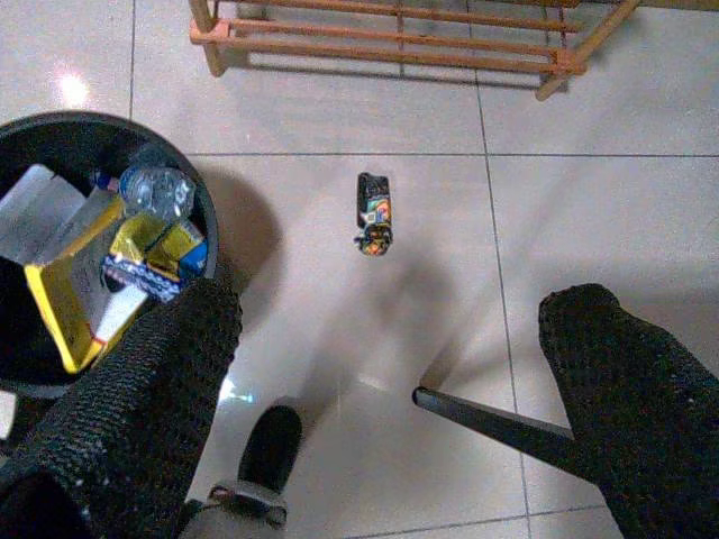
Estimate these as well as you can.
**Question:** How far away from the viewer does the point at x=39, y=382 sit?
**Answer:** About 16.8 inches

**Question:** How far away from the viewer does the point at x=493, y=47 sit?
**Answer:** About 27.2 inches

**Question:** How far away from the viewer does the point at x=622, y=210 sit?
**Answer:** About 29.3 inches

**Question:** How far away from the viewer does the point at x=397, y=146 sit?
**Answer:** About 27.8 inches

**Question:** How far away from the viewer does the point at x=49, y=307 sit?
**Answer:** About 15.3 inches

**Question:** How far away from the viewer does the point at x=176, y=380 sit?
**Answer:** About 2.8 inches

